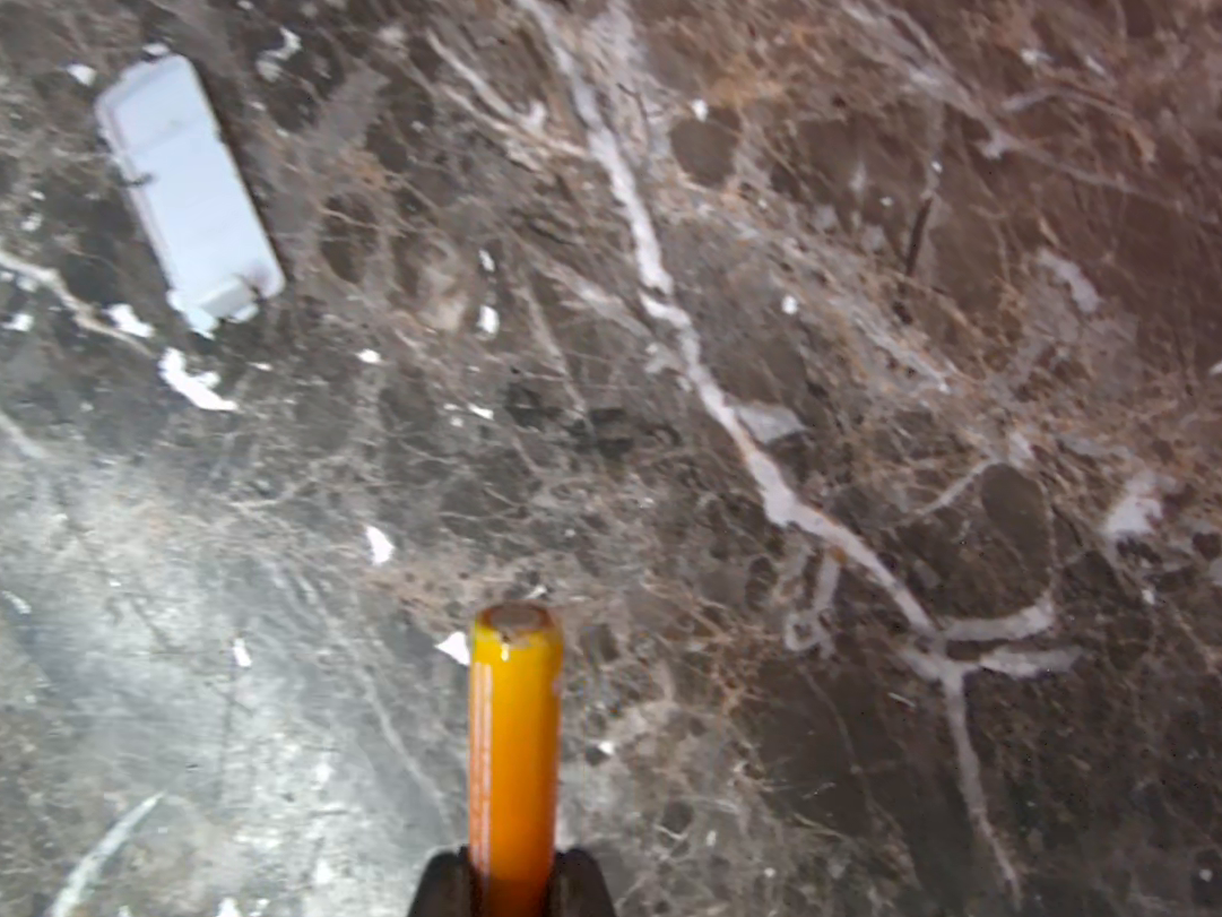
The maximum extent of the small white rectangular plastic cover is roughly 0.064 m.
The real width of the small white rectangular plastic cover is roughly 0.027 m.
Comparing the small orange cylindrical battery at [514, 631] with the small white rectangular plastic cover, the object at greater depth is the small white rectangular plastic cover.
